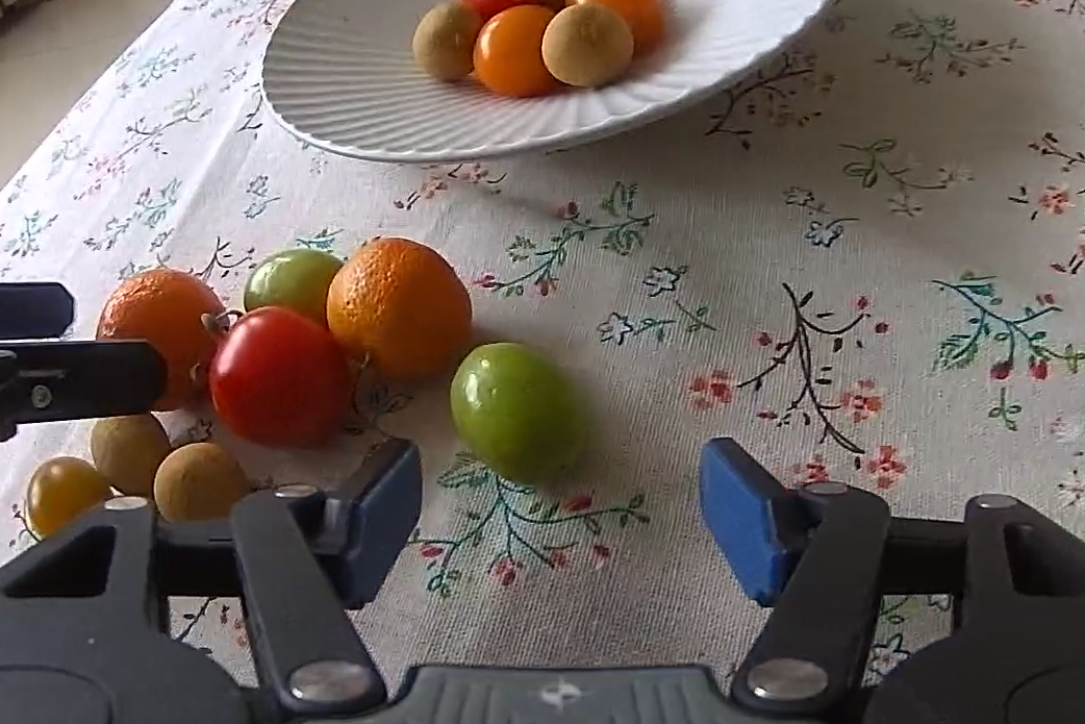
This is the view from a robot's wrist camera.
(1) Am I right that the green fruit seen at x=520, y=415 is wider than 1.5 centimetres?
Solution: Yep.
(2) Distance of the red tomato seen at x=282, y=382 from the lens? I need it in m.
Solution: It's 0.18 metres away.
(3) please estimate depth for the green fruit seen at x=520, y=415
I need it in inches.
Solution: I'd say 6 inches.
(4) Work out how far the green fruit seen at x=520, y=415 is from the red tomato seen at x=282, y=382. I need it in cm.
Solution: Approximately 6 centimetres.
